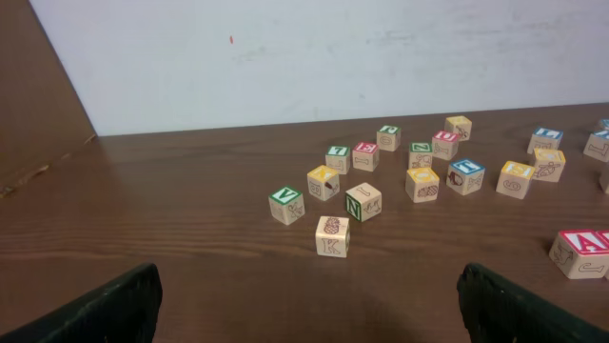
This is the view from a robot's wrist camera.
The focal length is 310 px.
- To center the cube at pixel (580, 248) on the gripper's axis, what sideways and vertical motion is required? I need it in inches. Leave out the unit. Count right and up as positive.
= (9.1, -3.9)
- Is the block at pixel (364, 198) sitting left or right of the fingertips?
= right
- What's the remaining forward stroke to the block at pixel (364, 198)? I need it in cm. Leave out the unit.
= 22.5
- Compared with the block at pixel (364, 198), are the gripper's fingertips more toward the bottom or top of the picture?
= bottom
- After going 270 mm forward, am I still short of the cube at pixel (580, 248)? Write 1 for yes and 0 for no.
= 0
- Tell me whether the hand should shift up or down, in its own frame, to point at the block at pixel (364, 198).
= down
